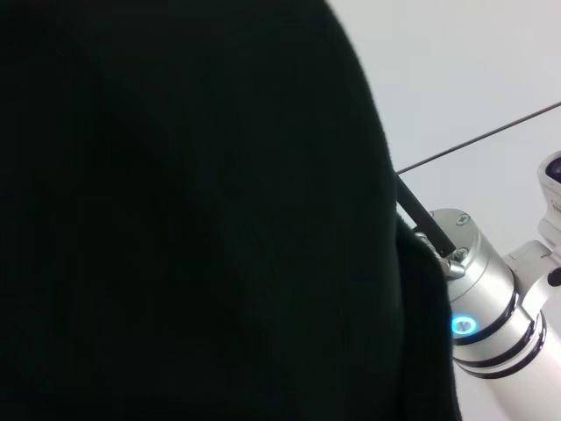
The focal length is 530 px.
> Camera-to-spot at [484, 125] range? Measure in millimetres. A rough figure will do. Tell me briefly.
Roughly 630 mm.
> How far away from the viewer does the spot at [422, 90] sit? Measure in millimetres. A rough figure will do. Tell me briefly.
651 mm or so.
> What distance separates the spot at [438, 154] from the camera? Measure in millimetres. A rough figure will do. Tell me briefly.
645 mm.
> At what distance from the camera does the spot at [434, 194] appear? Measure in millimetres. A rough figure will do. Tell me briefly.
About 647 mm.
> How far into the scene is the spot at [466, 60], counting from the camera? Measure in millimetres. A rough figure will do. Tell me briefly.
Somewhere near 636 mm.
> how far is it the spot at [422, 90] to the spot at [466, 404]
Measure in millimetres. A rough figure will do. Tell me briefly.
Straight line: 388 mm.
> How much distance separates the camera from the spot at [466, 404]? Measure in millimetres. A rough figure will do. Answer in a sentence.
The spot at [466, 404] sits about 661 mm away.
